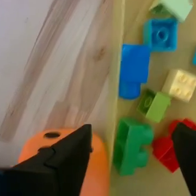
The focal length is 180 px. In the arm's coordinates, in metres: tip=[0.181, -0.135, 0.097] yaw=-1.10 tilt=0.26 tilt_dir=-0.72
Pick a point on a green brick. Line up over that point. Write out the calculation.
Green brick: at (130, 146)
Going straight down, the gripper lands at: (102, 93)
Gap right in the image ≈ 0.027 m
Gap up in the image ≈ -0.060 m
Image right, in the arm's axes = (cos(yaw), sin(yaw)) = (cos(-1.10), sin(-1.10)) = (0.454, -0.891)
Image up, in the arm's axes = (-sin(yaw), cos(yaw)) = (0.891, 0.454)
Move = gap right * image right + gap up * image up = 0.027 * (0.454, -0.891) + (-0.060) * (0.891, 0.454) = (-0.041, -0.051) m
New position = tip + move = (0.181, -0.135) + (-0.041, -0.051) = (0.140, -0.186) m
Distance to move = sqrt((-0.041)^2 + (-0.051)^2) = 0.065 m
Lined up before moving (within 0.02 m)? 0.065 >= 0.02, so no
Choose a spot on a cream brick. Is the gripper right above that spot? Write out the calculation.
Cream brick: at (181, 85)
Going straight down, the gripper lands at: (102, 93)
Gap right in the image ≈ 0.092 m
Gap up in the image ≈ 0.008 m
Image right, in the arm's axes = (cos(yaw), sin(yaw)) = (cos(-1.10), sin(-1.10)) = (0.454, -0.891)
Image up, in the arm's axes = (-sin(yaw), cos(yaw)) = (0.891, 0.454)
Move = gap right * image right + gap up * image up = 0.092 * (0.454, -0.891) + 0.008 * (0.891, 0.454) = (0.049, -0.078) m
New position = tip + move = (0.181, -0.135) + (0.049, -0.078) = (0.230, -0.213) m
Distance to move = sqrt(0.049^2 + (-0.078)^2) = 0.092 m
Lined up (within 0.02 m)? 0.092 >= 0.02, so no
